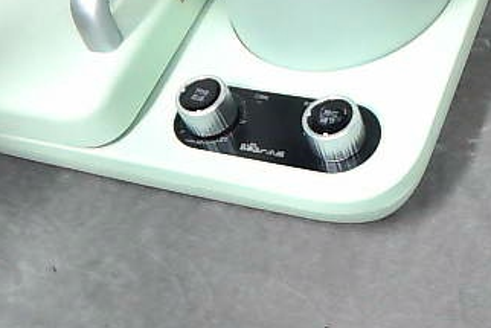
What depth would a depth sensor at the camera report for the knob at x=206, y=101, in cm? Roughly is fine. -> 41 centimetres
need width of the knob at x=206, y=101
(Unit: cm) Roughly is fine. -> 4 centimetres
